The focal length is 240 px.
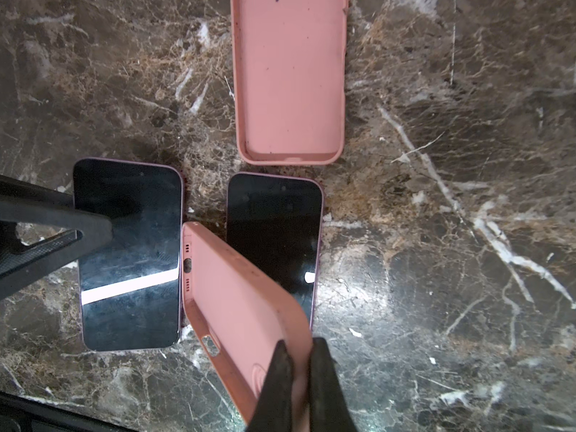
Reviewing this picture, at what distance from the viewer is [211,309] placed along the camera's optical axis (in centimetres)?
16.2

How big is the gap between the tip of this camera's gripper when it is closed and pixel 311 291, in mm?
84

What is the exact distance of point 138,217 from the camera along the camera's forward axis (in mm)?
202

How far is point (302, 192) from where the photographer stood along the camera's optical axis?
165 millimetres

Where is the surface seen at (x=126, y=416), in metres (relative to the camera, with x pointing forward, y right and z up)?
(0.260, -0.165, -0.193)

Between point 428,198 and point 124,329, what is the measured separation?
271 millimetres

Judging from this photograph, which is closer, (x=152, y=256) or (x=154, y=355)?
(x=152, y=256)

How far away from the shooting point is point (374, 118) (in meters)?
0.155

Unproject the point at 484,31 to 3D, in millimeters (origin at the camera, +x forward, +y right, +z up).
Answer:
(132, 115, 101)

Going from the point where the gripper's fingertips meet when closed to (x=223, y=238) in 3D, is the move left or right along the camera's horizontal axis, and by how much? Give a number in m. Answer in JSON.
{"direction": "left", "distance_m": 0.056}

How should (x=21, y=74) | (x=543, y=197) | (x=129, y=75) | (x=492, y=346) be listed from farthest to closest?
1. (x=21, y=74)
2. (x=129, y=75)
3. (x=492, y=346)
4. (x=543, y=197)

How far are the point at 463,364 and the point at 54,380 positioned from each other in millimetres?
398

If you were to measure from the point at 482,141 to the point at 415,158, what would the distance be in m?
0.040

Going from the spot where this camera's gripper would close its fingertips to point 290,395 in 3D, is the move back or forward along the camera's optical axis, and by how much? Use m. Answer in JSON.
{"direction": "back", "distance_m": 0.027}

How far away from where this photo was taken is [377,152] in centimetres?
15.7

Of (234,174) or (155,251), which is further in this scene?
(155,251)

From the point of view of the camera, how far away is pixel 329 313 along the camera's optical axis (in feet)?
0.608

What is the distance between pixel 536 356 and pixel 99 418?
0.401 meters

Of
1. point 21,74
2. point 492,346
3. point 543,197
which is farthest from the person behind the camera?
point 21,74

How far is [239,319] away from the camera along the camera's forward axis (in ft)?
0.415

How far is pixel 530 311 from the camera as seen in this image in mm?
150

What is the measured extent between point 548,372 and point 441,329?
7.1 centimetres

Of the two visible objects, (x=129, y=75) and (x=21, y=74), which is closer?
(x=129, y=75)

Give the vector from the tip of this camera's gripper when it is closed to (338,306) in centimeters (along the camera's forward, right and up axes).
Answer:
(8.8, 3.4, -1.5)

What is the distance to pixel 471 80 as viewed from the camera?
0.138 meters

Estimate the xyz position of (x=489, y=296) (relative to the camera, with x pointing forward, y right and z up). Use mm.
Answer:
(154, 136, -50)

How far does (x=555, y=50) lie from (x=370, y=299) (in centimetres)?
17.7
